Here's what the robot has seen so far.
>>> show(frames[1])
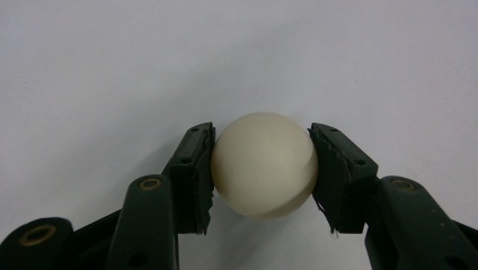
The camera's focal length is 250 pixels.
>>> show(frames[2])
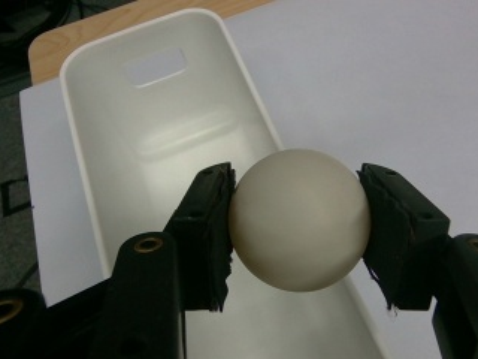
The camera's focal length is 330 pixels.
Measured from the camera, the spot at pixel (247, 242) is 8.8 cm away.
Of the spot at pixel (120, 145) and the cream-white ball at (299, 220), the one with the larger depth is the spot at pixel (120, 145).
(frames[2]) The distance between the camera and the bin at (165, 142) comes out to 27.2 cm.
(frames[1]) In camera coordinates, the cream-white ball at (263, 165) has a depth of 7.5 cm.
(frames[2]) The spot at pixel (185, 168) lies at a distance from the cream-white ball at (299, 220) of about 19.0 cm.
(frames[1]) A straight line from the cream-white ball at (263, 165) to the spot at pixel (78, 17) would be 16.2 cm long.
